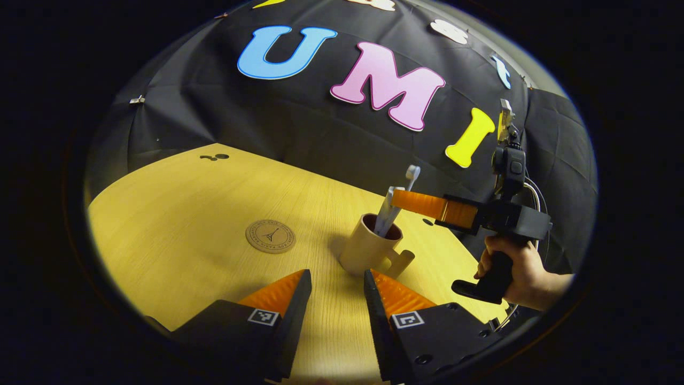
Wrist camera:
Q1. Compute the depth of the point at x=342, y=203 in camera coordinates. In m, please.
A1. 0.519

Q2. The point at x=231, y=150 — depth in m?
A2. 0.575

Q3. What depth would a depth sensor at the camera report for the point at x=281, y=206 in m?
A3. 0.386

Q4. Do you think the point at x=311, y=322 or the point at x=204, y=231 is closer to the camera?
A4. point at x=311, y=322

Q5. Report the depth value at the point at x=239, y=261. In m, please.
A5. 0.205

Q6. Is the point at x=472, y=143 out past 0.27 meters from the camera?
A6. yes

